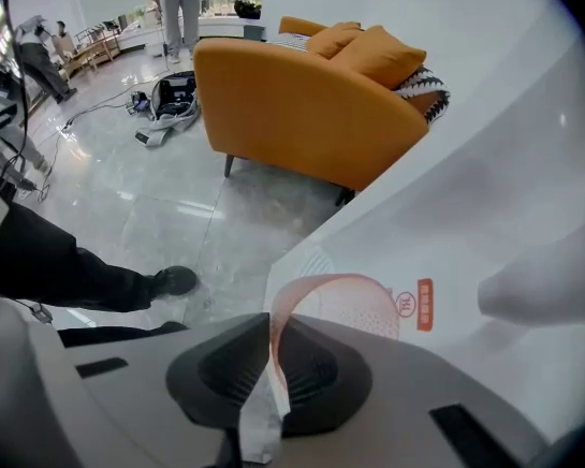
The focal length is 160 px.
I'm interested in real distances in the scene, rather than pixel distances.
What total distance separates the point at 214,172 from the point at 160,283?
0.55 meters

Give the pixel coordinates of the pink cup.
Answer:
(338, 279)

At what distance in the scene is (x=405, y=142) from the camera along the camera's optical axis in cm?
41.9

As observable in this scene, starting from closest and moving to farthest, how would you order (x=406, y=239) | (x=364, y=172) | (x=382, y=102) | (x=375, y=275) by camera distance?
(x=406, y=239), (x=375, y=275), (x=382, y=102), (x=364, y=172)

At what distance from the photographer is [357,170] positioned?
1.860ft

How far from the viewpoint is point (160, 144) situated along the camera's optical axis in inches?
25.70

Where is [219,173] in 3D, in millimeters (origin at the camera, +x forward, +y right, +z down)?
(704, -347, -294)

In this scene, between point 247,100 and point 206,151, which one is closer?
point 247,100

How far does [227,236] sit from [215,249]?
0.07m

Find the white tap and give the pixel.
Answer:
[546,281]

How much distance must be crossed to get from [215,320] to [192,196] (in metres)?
0.54

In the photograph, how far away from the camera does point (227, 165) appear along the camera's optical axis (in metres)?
0.65

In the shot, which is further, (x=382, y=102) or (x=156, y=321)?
(x=156, y=321)

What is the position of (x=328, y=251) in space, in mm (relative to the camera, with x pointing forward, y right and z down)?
(206, 47, 23)

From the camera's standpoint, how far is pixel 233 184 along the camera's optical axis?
0.71m

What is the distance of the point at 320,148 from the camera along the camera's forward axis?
1.652 ft

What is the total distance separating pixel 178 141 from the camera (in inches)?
27.07

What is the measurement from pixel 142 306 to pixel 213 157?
2.381ft

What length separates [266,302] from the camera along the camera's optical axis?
23.07 inches
